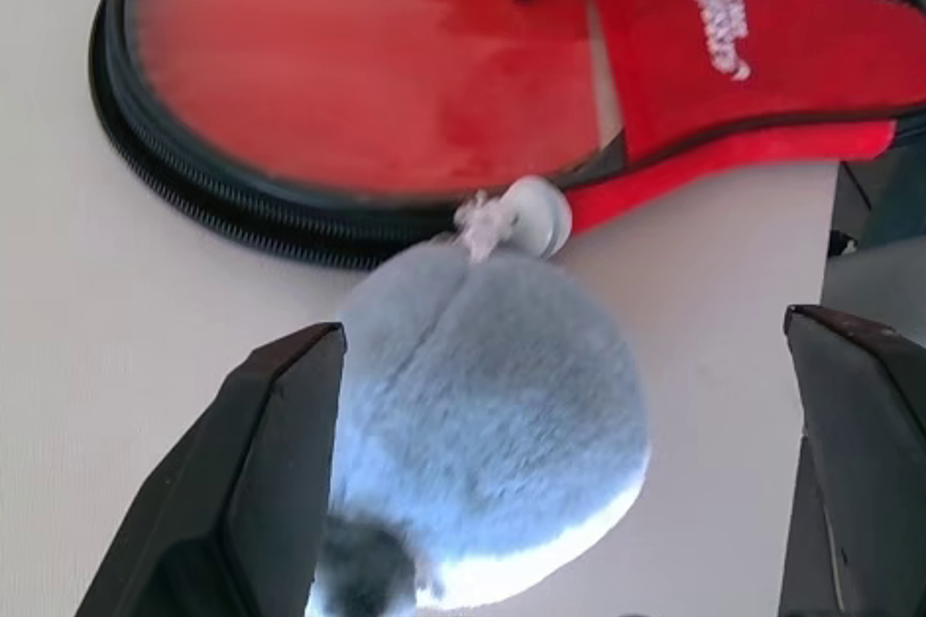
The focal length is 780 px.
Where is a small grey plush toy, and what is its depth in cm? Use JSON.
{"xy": [494, 439], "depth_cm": 14.5}
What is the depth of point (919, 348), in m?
0.098
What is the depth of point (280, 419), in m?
0.098
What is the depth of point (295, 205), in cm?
22.4
